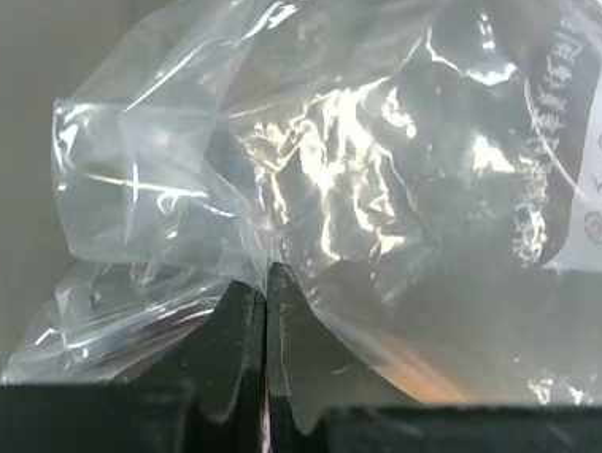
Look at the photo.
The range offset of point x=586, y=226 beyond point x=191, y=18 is 6.3 centimetres.
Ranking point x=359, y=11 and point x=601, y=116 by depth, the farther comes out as point x=601, y=116.
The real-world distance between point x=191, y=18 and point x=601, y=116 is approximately 15.1 centimetres.
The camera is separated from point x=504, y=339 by 23.3 centimetres.
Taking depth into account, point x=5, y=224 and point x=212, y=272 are 5.8 centimetres apart.
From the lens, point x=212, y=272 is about 17.6 centimetres away.
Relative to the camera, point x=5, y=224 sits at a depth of 16.3 centimetres.
